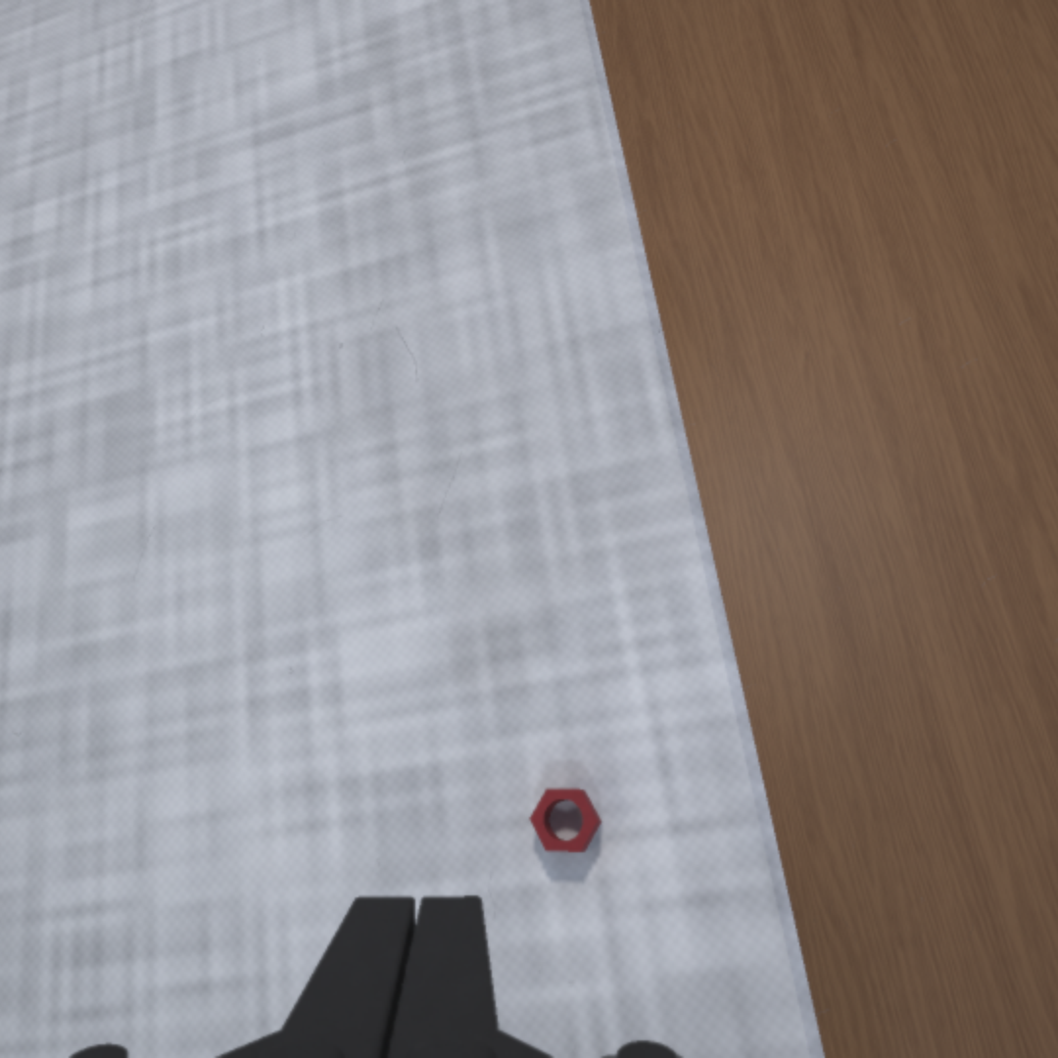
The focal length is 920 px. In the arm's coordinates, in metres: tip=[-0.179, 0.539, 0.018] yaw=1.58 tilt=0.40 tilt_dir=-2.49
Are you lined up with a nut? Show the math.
Nut: pixel (543, 819)
Where the gripper would land: (514, 921)
Offset right in the picture ≈ 0.007 m
Offset up in the picture ≈ 0.016 m
Picture right, in the arm's axes = (cos(yaw), sin(yaw)) = (cos(1.58), sin(1.58)) = (-0.009, 1.000)
Picture up, in the arm's axes = (-sin(yaw), cos(yaw)) = (-1.000, -0.009)
Move = offset right × picture right + offset up × picture up = 0.007 × (-0.009, 1.000) + 0.016 × (-1.000, -0.009) = (-0.016, 0.007) m
Goal = tip + move = (-0.179, 0.539) + (-0.016, 0.007) = (-0.195, 0.546) m
Length of the move = √((-0.016)² + 0.007²) = 0.017 m
Lined up (within 0.02 m)? 0.017 < 0.02, so yes
